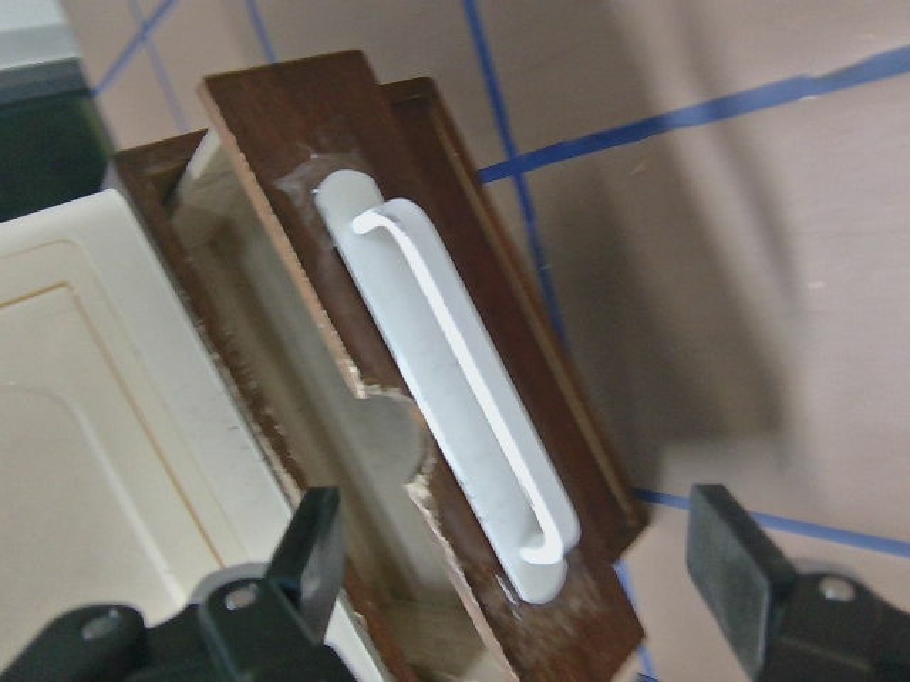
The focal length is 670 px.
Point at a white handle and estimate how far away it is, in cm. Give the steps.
Position in the image: (400, 263)
Endpoints: (353, 170), (561, 587)
Apparent size = sqrt((561 - 353)^2 + (587 - 170)^2) = 466 px
Actual size: about 20.6 cm
Distance = focal length * actual size / apparent size = 670 * 20.6 / 466 = 29.6 cm
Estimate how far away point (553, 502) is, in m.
0.268
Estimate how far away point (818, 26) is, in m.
0.266
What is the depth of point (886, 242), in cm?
28.4
